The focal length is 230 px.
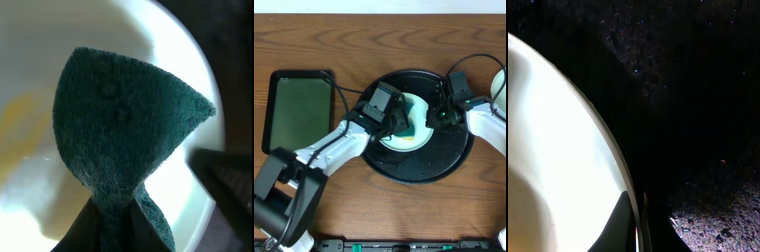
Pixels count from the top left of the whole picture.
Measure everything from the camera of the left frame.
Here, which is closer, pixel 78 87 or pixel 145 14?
pixel 78 87

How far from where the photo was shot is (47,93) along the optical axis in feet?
0.38

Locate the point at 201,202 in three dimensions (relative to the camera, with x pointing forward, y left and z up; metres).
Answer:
(0.186, -0.060, -0.062)

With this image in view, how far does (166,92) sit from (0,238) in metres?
0.11

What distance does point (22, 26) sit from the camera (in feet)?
0.34

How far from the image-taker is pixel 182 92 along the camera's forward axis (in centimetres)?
8.6

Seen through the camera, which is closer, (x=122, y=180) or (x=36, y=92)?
(x=122, y=180)

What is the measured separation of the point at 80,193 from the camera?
13.1cm

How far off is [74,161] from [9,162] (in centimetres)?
5.2

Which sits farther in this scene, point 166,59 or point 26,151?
point 166,59

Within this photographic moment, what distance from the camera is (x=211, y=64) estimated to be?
181 mm

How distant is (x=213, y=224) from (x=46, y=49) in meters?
0.20

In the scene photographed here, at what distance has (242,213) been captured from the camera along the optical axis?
136mm

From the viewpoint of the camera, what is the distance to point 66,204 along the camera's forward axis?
0.13 m

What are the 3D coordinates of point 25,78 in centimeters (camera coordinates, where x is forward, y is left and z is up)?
(11.2, 5.1, 2.4)

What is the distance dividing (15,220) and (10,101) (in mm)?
62

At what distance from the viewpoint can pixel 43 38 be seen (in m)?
0.11
